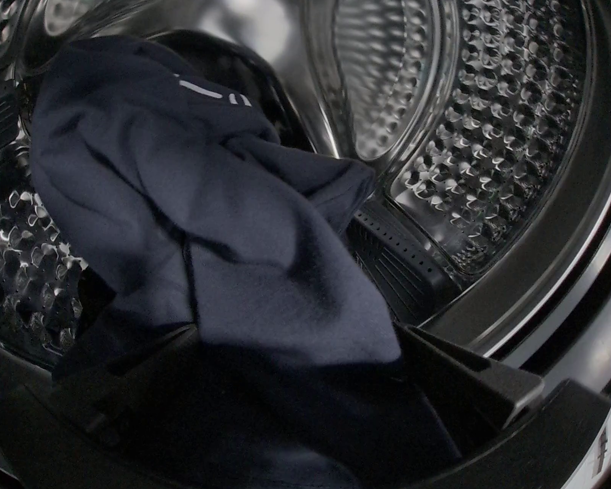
Measured from the camera, the point at (426, 126) is 9 in away.
Relative to the camera, the point at (387, 127) sits at a depth of 9 in.
The distance from the camera to the point at (399, 146) is 10 in.
Seen from the camera, the point at (397, 135) lies at a depth of 10 in.
